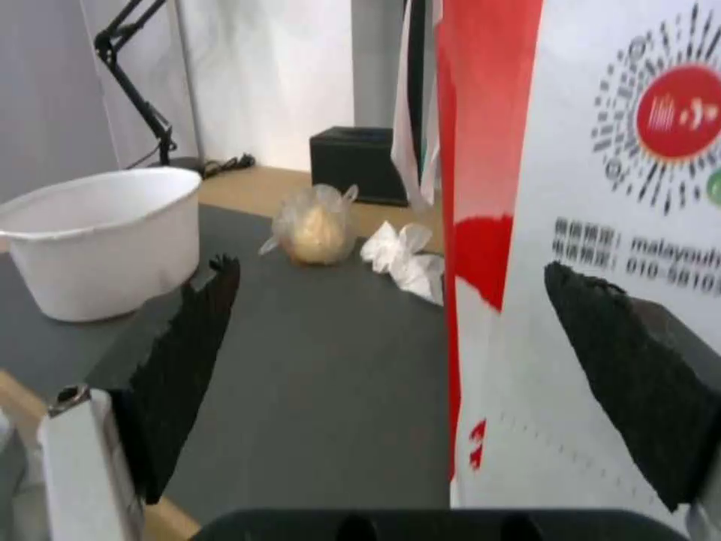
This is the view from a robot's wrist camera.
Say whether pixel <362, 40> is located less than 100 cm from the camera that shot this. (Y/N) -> Y
